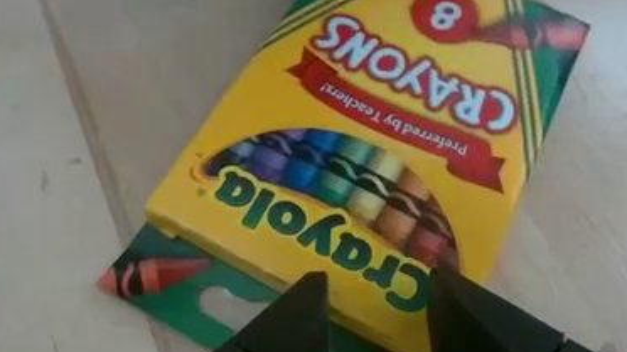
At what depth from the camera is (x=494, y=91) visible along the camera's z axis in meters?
0.12

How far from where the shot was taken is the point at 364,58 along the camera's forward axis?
0.12m

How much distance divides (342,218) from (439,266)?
0.070ft

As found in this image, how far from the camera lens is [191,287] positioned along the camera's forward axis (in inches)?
4.39

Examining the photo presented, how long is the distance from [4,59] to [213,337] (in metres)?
0.09

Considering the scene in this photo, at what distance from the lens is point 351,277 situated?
0.346 feet

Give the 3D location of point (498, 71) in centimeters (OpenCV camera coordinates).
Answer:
(4.2, -2.4, 12.4)

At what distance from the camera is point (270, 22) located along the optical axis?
0.491ft

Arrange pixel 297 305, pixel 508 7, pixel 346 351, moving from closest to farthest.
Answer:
pixel 297 305, pixel 346 351, pixel 508 7

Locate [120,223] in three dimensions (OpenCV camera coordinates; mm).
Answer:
(-42, 11, 121)

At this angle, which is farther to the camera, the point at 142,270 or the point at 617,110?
the point at 617,110

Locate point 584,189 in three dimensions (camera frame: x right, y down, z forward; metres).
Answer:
(0.067, 0.003, 0.132)

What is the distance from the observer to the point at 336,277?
10.6 centimetres

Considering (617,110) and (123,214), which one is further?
(617,110)

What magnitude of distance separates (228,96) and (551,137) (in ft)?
0.27

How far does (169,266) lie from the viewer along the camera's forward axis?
0.371 ft

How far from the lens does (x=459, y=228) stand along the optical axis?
0.360ft

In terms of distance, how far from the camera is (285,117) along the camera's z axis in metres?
0.12

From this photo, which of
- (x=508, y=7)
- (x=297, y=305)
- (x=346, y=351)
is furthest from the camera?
(x=508, y=7)

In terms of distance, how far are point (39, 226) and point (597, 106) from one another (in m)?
0.14

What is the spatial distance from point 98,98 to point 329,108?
0.06 metres

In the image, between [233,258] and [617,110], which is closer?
[233,258]

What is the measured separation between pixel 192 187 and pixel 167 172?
0.02m
